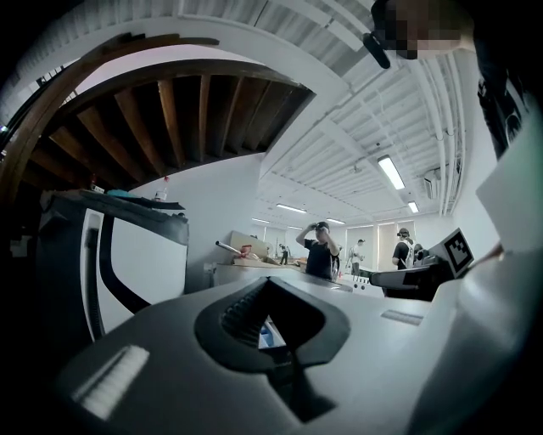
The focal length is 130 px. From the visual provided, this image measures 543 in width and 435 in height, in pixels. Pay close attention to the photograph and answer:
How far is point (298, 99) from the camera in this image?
1.150m

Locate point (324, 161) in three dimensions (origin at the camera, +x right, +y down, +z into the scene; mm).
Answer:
(1165, -1102, 2368)

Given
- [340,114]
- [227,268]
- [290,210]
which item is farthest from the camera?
[290,210]

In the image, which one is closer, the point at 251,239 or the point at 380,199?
the point at 251,239

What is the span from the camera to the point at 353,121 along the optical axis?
1.347 m

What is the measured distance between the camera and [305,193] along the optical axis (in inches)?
147.93

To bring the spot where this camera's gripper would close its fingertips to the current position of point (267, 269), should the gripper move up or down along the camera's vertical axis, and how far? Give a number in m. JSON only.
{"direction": "down", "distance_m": 0.308}

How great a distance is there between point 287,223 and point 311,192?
2.153 metres

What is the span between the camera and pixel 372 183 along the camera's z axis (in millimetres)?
2673

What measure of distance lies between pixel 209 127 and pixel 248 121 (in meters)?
0.424

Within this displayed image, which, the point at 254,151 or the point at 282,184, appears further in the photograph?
the point at 282,184

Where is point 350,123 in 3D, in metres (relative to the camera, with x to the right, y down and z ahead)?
(1.190, -1.317, 1.400)

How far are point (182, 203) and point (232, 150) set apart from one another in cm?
104.7

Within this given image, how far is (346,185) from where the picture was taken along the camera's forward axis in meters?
3.080

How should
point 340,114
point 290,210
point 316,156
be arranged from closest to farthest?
1. point 340,114
2. point 316,156
3. point 290,210

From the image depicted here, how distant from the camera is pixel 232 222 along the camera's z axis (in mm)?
1792

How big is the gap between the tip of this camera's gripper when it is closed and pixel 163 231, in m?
0.459

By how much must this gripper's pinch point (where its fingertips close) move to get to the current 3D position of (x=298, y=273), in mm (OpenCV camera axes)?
(201, 333, 699)

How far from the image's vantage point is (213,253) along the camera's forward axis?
161.7 cm

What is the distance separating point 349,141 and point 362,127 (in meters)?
0.305

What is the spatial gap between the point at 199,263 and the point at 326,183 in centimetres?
332.4

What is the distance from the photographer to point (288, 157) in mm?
2424

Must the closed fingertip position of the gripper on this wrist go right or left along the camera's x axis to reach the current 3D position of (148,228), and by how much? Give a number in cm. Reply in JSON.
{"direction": "left", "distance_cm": 39.7}

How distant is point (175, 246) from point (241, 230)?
1.437 meters

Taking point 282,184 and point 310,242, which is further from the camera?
point 282,184

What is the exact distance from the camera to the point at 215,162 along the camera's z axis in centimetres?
170.6

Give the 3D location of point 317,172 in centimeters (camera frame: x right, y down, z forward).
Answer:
(117.6, -100.5, 278.8)
